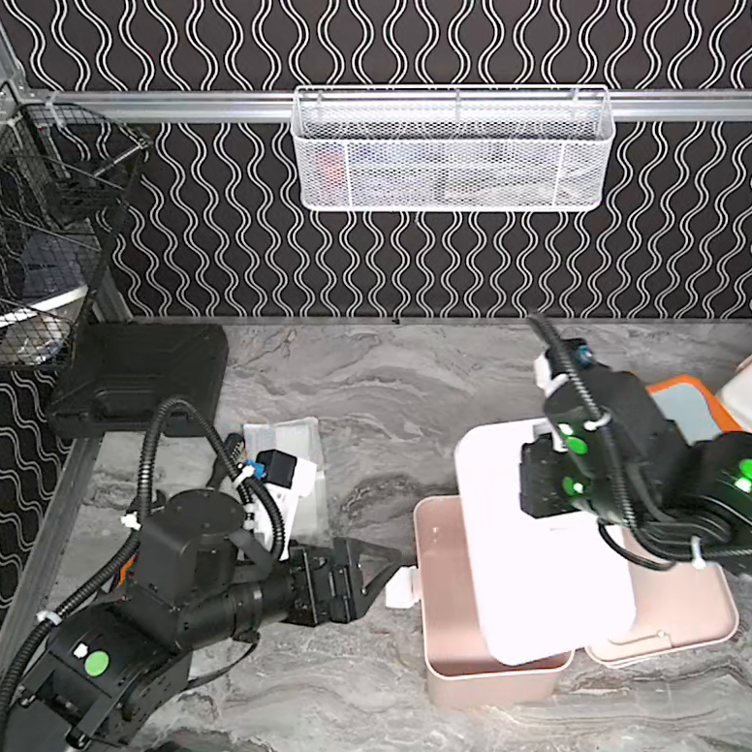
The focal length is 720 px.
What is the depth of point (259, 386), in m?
1.15
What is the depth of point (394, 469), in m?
1.05
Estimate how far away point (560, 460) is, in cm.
60.0
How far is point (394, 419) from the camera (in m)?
1.11
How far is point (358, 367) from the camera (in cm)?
116.6
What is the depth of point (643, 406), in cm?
48.6
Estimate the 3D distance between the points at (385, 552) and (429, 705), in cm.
31.2
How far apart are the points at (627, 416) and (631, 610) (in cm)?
30.5
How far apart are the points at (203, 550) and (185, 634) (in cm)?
7.7
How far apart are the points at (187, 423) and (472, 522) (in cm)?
53.8
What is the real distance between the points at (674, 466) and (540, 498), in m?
0.13
